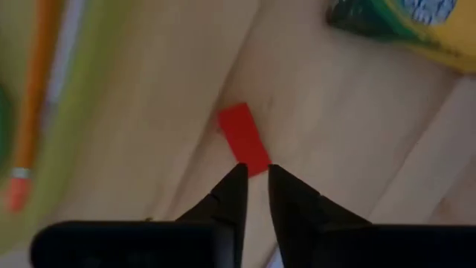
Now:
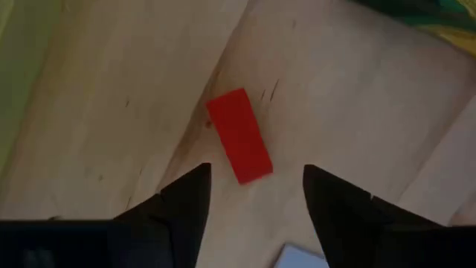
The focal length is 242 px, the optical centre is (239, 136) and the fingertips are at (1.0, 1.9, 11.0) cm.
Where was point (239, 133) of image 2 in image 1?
[242, 138]
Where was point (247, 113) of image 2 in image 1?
[248, 122]
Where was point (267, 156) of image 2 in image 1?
[266, 155]
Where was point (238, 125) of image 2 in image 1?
[241, 131]
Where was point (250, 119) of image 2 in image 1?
[250, 126]
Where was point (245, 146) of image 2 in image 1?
[247, 148]
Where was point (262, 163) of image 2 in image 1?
[261, 161]
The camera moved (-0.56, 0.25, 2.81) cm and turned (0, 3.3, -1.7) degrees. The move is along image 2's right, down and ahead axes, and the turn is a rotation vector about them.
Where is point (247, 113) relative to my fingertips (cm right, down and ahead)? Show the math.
In image 1: (248, 122)
Lens distortion: small, but the point shifts too little to triangulate reliably
Estimated depth ≈ 10.6 cm
Right of the camera = (x - centre x) * depth / focal length = (247 - 239) * 10.6 / 242 = 0.4 cm
Down from the camera = (y - centre y) * depth / focal length = (113 - 136) * 10.6 / 242 = -1.0 cm
Offset = (right, down, depth) - fingertips = (0.4, -1.0, 10.6) - (1.0, 1.9, 11.0) = (-0.6, -2.9, -0.4) cm
Between the fingers? no
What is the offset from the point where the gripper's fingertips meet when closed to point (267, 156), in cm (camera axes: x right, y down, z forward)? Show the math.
In image 1: (266, 155)
Lens distortion: small
Without the rotation = (266, 155) rotated by (0, -3.3, 1.7) degrees = (251, 155)
Disparity in x = 251 - 267 = -16 px
Pixels from centre = 251 - 239 = 12 px
Depth = (focal length * move right - pixels from centre * move ahead) / disparity = (242 * (-0.56) - 12 * 2.81) / (-16) = (-135.52 - 33.72) / (-16) = -169.24 / (-16) = 10.6 cm
Right of the camera = (x - centre x) * depth / focal length = (267 - 239) * 10.6 / 242 = 1.2 cm
Down from the camera = (y - centre y) * depth / focal length = (156 - 136) * 10.6 / 242 = 0.9 cm
Offset = (right, down, depth) - fingertips = (1.2, 0.9, 10.6) - (1.0, 1.9, 11.0) = (0.2, -1.0, -0.4) cm
Between the fingers? maybe
